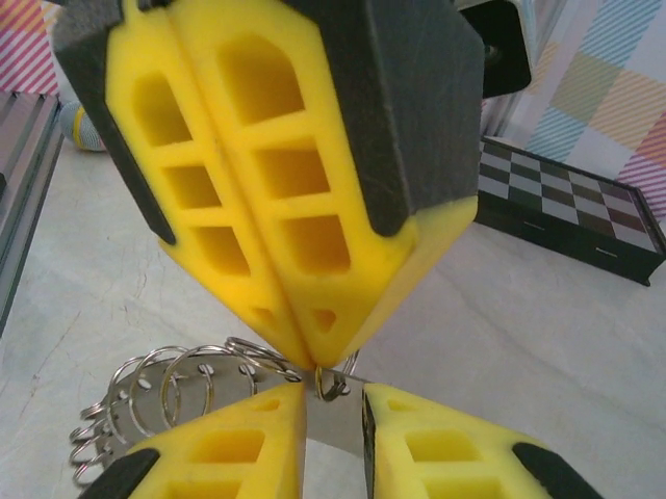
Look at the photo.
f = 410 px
* **camera-to-surface at (x=624, y=372) distance (centimeters):** 33.7
* **far object the surface at (x=46, y=315) vs the surface at (x=103, y=116):** surface at (x=46, y=315)
* **the surface at (x=299, y=294) camera distance (centimeters):** 6.3
* **distance from camera to the surface at (x=553, y=418) (centimeters):** 28.8
* **lens-to-surface at (x=22, y=139) distance (centimeters):** 43.8
* **distance the surface at (x=103, y=116) to the surface at (x=624, y=372) (centimeters):** 41.2
* **distance between the surface at (x=556, y=26) and the surface at (x=46, y=315) (centimeters):** 80.9
* **camera depth of the surface at (x=556, y=26) (centimeters):** 67.1
